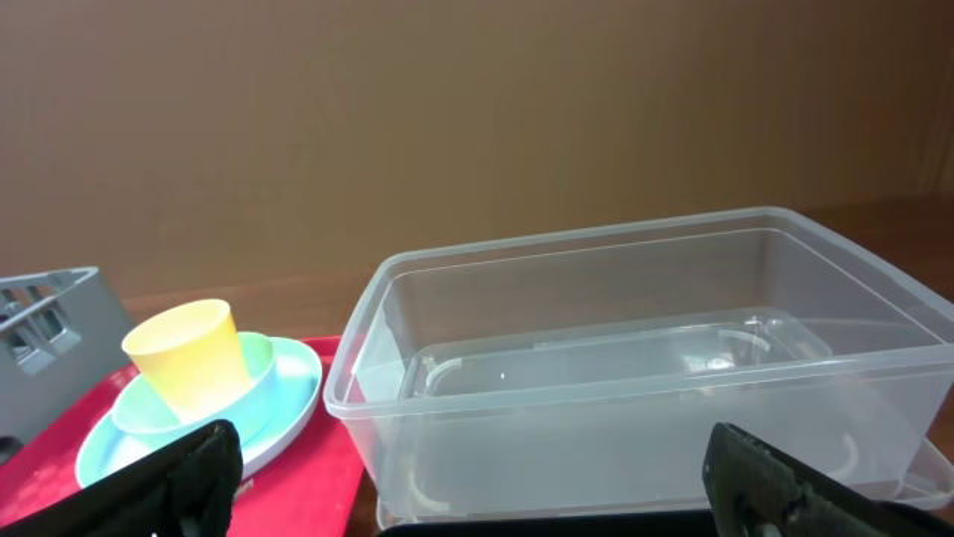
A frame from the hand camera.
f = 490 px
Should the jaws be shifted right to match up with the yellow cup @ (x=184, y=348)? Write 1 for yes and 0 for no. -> 0
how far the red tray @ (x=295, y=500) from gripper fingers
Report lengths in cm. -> 27.1 centimetres in a straight line.
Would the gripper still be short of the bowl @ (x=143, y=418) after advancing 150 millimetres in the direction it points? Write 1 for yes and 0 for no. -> 1
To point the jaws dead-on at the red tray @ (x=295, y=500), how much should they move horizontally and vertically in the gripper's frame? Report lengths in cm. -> Go 11.5 centimetres left and 19.6 centimetres down.
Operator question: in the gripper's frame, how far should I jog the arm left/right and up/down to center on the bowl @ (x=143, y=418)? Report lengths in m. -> Go 0.243 metres left and 0.176 metres down.
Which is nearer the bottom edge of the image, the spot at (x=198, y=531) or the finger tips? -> The spot at (x=198, y=531) is closer to the bottom edge than the finger tips.
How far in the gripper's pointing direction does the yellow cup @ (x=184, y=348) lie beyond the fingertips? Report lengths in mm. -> Roughly 210 millimetres ahead of the tips.
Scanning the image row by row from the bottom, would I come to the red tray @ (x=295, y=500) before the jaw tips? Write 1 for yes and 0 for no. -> 1.
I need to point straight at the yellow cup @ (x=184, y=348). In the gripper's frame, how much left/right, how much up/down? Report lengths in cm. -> Go 20.4 centimetres left and 12.1 centimetres down.
